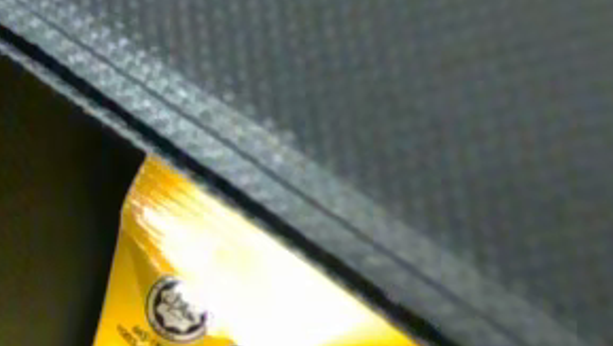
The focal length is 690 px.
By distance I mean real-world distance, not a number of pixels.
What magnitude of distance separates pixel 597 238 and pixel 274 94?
0.027 meters

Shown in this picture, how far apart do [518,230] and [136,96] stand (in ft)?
0.110

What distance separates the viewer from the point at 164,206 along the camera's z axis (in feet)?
0.328

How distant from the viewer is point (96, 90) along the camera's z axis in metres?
0.062

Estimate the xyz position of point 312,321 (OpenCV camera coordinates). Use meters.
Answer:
(0.001, 0.020, 0.094)

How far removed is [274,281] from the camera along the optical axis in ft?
0.308

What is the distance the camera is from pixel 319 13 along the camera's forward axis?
59mm

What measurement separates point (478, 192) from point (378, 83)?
0.039 feet

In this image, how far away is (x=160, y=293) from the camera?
0.332ft

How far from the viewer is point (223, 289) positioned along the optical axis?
0.097 metres

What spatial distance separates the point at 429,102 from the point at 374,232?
11mm

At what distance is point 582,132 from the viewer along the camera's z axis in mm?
53

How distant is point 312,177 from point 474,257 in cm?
1.4

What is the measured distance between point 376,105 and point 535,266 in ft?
0.057

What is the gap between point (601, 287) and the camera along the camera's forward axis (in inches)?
1.95

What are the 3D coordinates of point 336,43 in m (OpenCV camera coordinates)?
(0.002, -0.011, 0.058)

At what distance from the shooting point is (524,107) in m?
0.054

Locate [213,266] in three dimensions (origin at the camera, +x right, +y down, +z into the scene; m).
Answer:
(-0.013, 0.013, 0.097)
